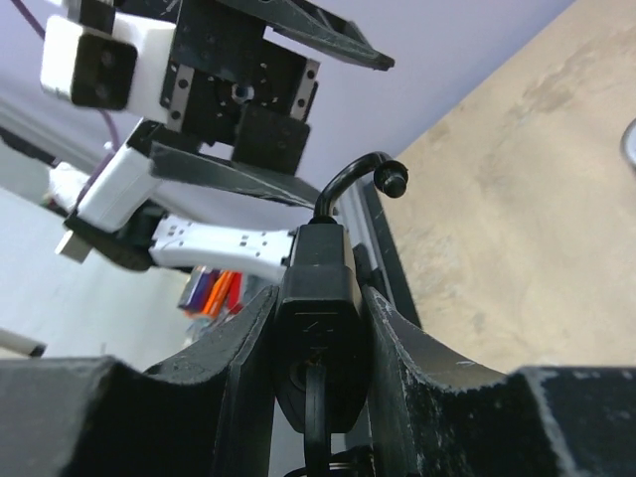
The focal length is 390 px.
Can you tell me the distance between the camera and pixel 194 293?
85.3cm

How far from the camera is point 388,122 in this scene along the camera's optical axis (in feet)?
2.426

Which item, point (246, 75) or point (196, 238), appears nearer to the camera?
point (246, 75)

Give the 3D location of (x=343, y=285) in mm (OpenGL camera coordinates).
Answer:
(5, -11, -106)

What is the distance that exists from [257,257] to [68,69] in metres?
0.337

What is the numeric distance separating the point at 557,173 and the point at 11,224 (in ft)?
9.150

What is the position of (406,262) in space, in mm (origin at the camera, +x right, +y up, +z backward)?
(122, -27, -590)

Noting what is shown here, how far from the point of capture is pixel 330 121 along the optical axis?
2.399ft

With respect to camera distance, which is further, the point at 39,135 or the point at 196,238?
the point at 39,135

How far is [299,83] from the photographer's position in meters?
0.272

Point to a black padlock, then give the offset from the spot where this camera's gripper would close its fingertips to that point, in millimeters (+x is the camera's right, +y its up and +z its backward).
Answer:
(321, 308), offset (0, 1, 49)

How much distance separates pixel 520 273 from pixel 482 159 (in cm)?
21.0

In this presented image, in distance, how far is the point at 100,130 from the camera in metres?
0.706

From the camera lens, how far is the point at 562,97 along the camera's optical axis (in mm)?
523

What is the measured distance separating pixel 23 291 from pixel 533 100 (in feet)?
8.499

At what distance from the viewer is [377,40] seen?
2.105 ft

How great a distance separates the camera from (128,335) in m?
2.529

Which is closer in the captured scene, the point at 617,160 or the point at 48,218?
the point at 617,160
